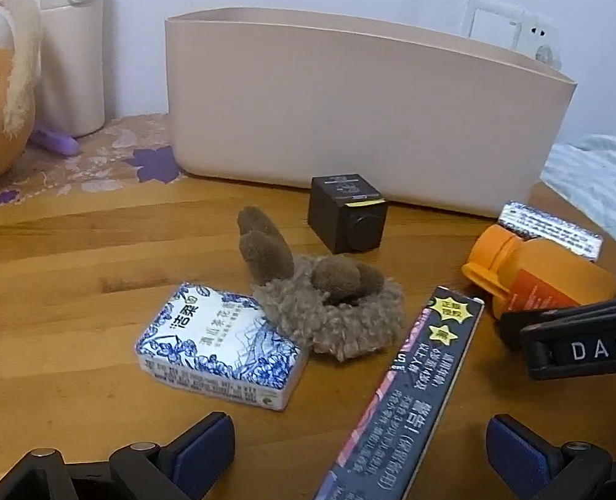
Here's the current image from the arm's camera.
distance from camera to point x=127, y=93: 46.6 cm
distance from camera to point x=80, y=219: 28.2 cm
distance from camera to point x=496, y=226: 23.7 cm
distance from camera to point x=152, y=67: 45.9 cm
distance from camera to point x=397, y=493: 11.8 cm
